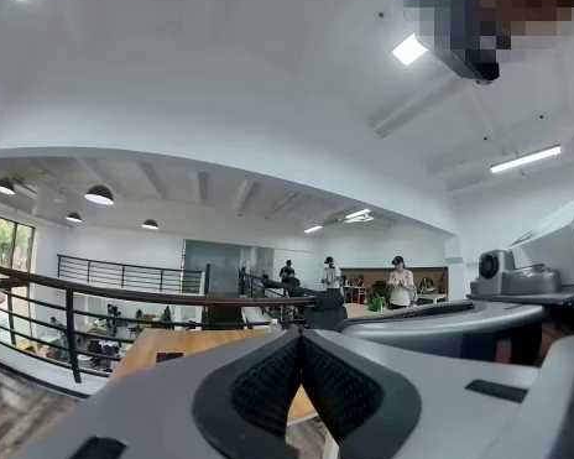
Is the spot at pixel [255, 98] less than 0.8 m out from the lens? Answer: no
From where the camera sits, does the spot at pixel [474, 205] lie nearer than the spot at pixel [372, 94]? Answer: no
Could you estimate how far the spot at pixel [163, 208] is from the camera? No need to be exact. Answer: approx. 6.3 m
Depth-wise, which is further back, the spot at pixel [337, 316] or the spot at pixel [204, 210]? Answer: the spot at pixel [204, 210]
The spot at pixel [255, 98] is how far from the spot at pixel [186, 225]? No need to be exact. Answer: approx. 5.9 m
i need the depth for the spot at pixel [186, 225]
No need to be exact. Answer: approx. 6.5 m
